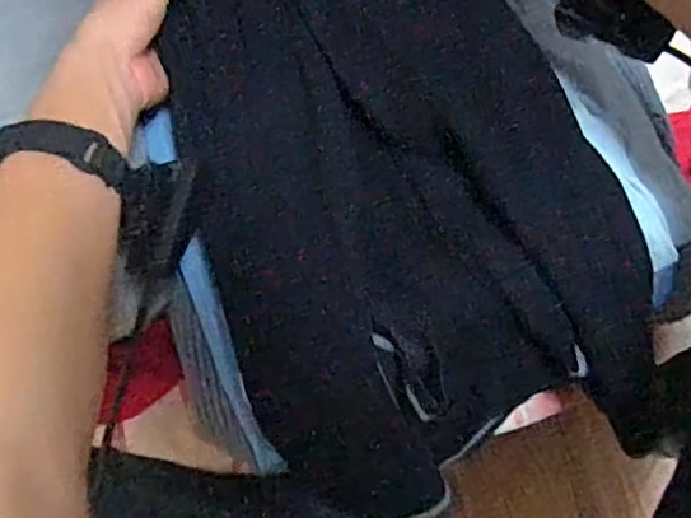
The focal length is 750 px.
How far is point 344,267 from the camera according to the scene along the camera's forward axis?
57.1 centimetres

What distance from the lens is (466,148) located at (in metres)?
0.533

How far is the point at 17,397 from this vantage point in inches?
12.60

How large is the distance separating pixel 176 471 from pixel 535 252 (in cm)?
31.3

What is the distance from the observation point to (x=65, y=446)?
322 millimetres

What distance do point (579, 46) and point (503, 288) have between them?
187 mm

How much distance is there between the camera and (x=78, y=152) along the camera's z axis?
0.404m

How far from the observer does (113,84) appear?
44.9 cm

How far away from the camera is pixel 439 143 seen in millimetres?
538

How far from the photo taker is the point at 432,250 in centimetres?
55.7

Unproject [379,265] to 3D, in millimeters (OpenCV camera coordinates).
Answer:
(28, 3, 569)

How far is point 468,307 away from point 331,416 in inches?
5.27

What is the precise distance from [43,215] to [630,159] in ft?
1.168

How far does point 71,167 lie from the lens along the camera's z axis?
39.6cm

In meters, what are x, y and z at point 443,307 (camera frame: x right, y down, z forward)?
(0.076, 0.034, 0.563)

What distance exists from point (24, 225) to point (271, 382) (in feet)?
0.865

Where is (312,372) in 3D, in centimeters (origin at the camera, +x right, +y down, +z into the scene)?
(-2.3, 8.3, 58.3)
